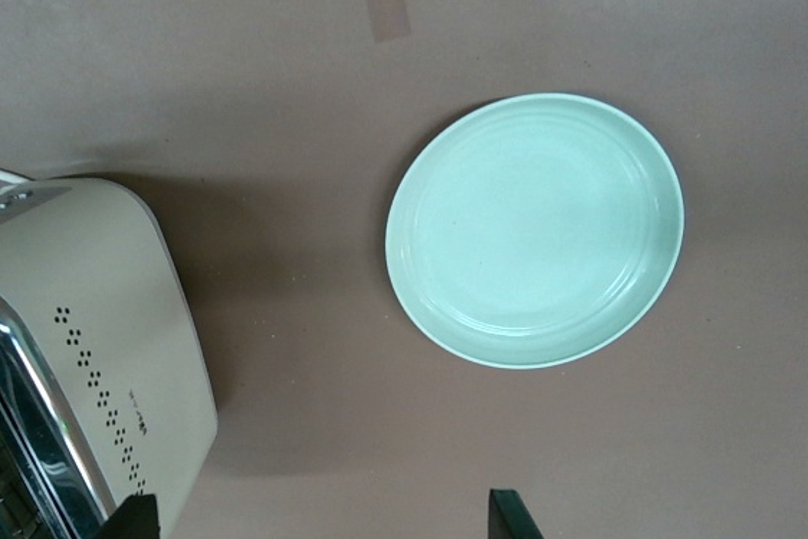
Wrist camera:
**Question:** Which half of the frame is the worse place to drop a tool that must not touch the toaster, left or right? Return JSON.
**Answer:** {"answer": "left"}

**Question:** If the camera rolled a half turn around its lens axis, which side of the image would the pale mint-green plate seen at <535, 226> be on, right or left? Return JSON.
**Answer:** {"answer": "left"}

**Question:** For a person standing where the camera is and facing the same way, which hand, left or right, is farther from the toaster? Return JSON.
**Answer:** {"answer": "right"}

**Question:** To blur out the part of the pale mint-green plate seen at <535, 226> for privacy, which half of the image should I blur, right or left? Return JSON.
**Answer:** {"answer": "right"}

